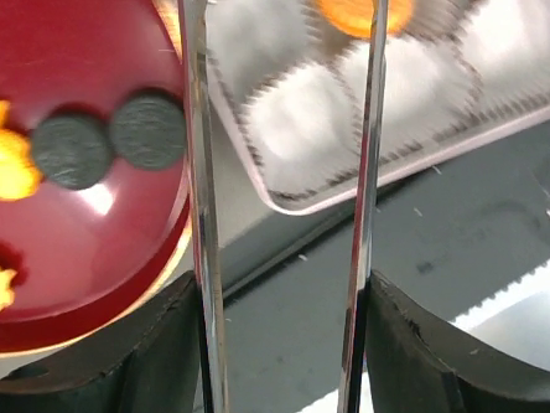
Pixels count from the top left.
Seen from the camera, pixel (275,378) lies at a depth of 37.1 cm.
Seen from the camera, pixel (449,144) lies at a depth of 26.2 cm.
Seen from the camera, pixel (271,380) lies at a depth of 37.2 cm.
